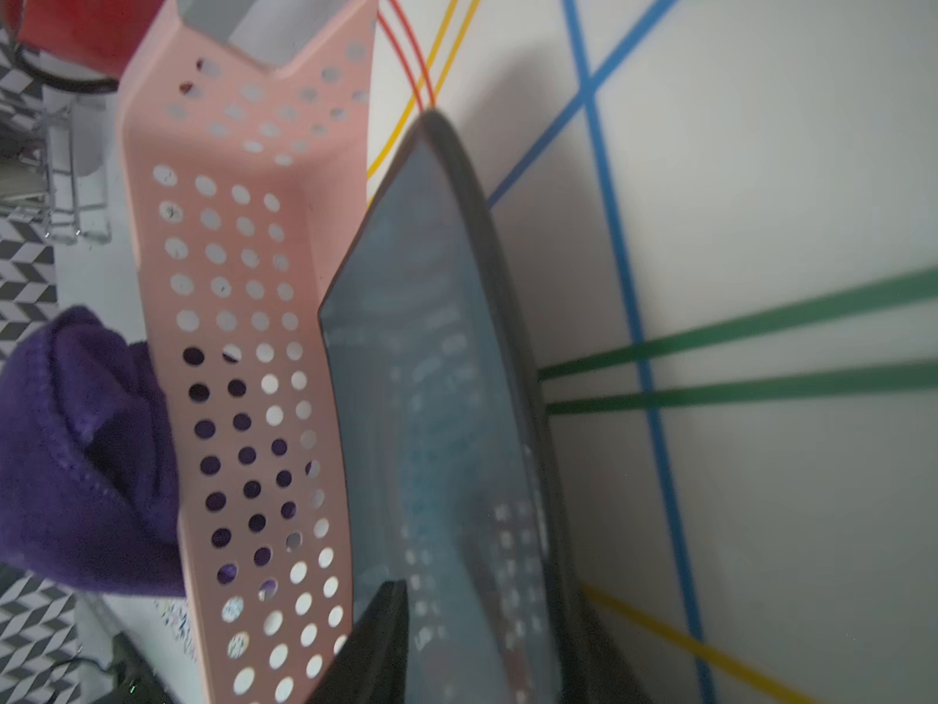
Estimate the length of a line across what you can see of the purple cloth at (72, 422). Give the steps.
Actual size ≈ 9.6 cm
Edges: (65, 310), (85, 592)
Apparent size = √((85 − 65)² + (592 − 310)²) = 283 px
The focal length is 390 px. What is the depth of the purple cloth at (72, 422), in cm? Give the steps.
Depth = focal length × actual size ÷ apparent size = 390 × 9.6 ÷ 283 = 13.2 cm
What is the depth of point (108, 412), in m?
0.134
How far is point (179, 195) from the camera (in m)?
0.166
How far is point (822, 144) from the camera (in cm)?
5.6
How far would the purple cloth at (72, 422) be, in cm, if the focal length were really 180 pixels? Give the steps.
Depth = focal length × actual size ÷ apparent size = 180 × 9.6 ÷ 283 = 6.1 cm
